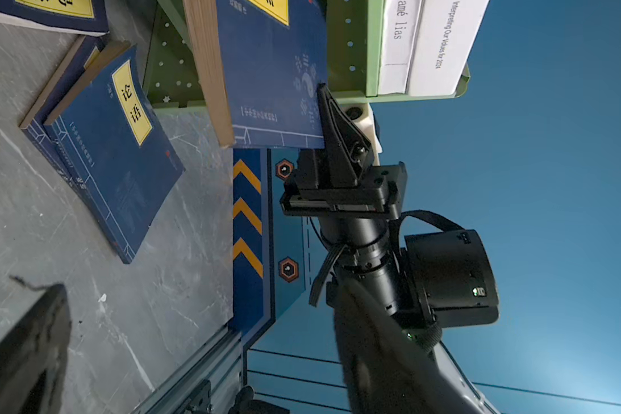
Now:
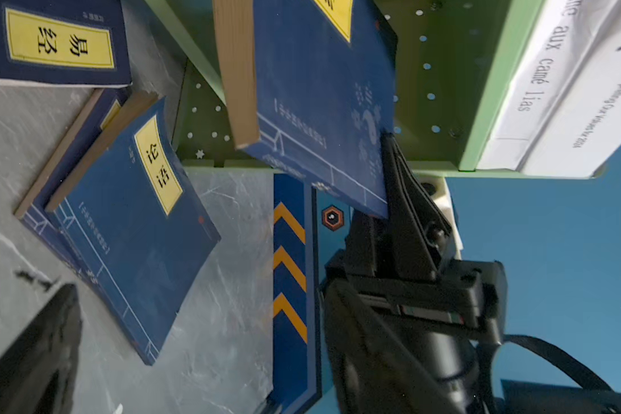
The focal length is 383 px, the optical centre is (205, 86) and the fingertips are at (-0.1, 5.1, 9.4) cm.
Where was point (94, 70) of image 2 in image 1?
[78, 18]
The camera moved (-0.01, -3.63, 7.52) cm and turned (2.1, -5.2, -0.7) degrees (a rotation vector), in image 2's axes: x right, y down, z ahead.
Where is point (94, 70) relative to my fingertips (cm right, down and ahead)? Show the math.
Match in image 1: (78, 18)
Lens distortion: small, but non-square pixels can throw off triangulation
Depth ≈ 29.8 cm
Right of the camera = (x − centre x) × depth / focal length = (94 − 205) × 29.8 / 383 = -8.6 cm
Down from the camera = (y − centre y) × depth / focal length = (70 − 86) × 29.8 / 383 = -1.2 cm
From the fingertips = (right, down, depth) − fingertips = (-8.6, -1.2, 29.8) − (-0.1, 5.1, 9.4) = (-8.5, -6.3, 20.4) cm
Is that point where the fingertips would close? no
